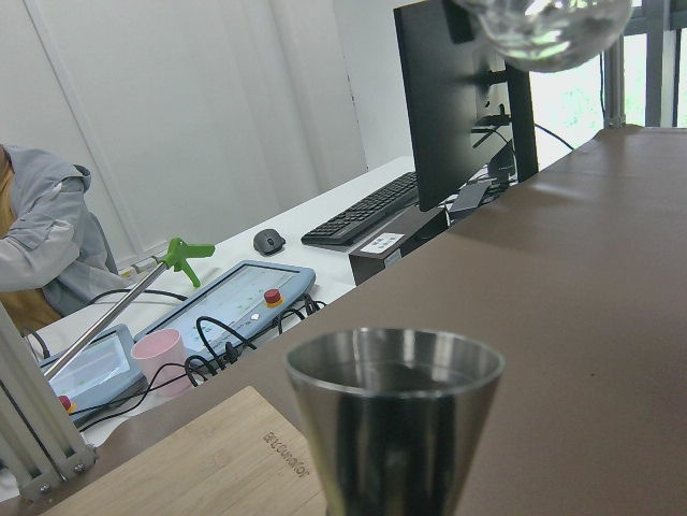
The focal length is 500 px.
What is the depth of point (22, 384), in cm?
45.0
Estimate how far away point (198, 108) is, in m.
2.460
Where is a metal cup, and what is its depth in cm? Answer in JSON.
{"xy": [394, 402], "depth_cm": 9.4}
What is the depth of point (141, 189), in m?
2.381
